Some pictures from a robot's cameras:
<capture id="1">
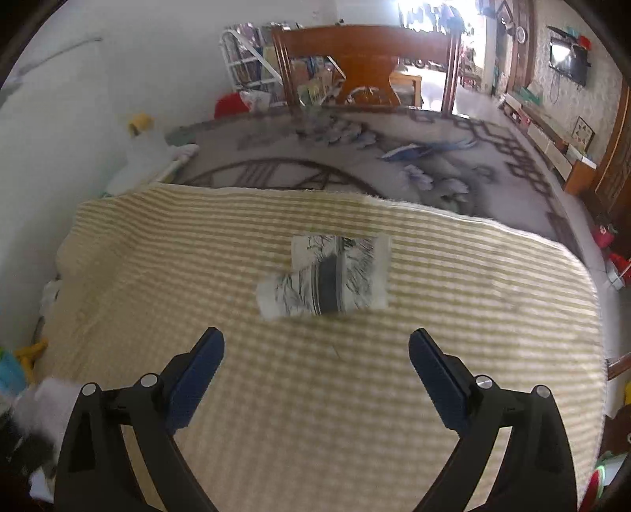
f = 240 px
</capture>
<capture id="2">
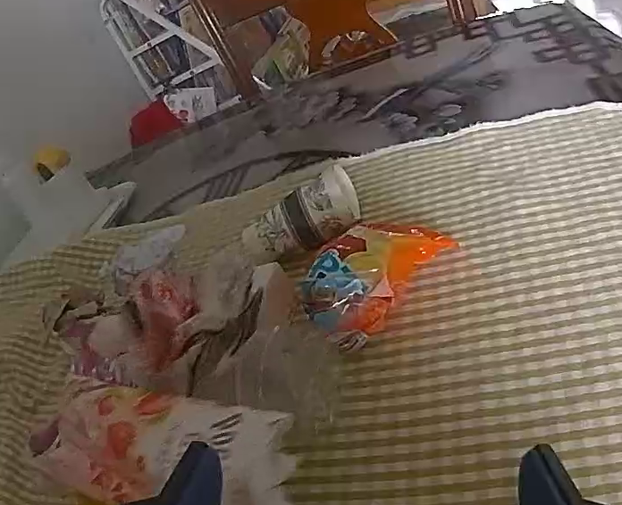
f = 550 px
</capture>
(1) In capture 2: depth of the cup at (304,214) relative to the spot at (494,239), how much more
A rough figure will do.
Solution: Close to 2 in.
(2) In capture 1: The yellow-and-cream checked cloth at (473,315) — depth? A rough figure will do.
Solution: It's about 6 in away.
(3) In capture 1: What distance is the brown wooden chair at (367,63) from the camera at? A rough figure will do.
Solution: Approximately 15 in.
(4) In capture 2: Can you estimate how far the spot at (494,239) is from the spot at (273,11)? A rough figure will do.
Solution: Best guess: 24 in.
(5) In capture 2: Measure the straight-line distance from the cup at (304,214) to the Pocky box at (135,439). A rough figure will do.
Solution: Straight line: 9 in.
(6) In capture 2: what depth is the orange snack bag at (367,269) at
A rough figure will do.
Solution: Estimated at 12 in.
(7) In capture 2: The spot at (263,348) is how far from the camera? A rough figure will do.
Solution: I'd estimate 11 in.
